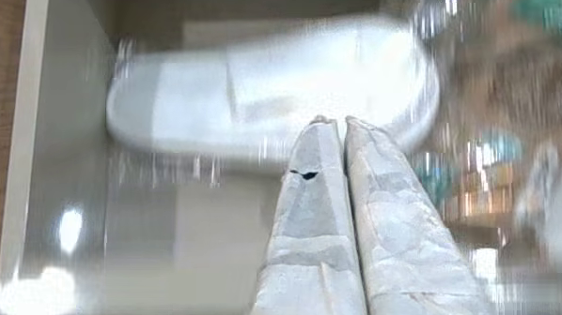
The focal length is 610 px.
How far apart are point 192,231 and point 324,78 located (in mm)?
172

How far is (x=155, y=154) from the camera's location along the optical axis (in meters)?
0.522

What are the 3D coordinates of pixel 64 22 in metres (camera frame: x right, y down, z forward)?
(-0.157, -0.097, 0.440)

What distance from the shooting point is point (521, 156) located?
1.598 feet

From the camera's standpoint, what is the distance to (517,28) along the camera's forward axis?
48.6cm

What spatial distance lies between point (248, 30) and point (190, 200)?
172 mm

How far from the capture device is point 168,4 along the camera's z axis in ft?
1.894

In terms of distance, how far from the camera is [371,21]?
1.617 feet

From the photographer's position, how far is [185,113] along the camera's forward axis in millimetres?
512

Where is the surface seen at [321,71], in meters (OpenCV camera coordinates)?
(0.031, -0.067, 0.484)

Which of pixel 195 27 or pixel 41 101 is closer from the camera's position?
pixel 41 101

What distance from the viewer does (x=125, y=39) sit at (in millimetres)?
575

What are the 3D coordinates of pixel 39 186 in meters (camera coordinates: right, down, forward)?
(-0.157, 0.019, 0.394)

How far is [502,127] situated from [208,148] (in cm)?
24.0

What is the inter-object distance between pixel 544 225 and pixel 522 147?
65 mm

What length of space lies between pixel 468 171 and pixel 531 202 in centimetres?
5.3

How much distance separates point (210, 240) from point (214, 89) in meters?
0.128

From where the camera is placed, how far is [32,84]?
397 mm

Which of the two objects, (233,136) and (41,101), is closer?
(41,101)

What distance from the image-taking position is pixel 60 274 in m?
0.426
